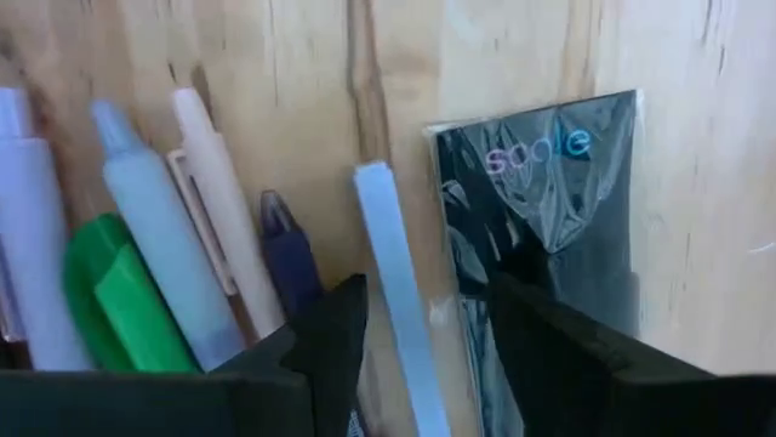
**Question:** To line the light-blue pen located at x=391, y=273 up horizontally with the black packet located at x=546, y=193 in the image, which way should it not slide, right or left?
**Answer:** left

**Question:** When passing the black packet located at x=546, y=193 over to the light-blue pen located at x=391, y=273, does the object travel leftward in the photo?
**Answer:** yes

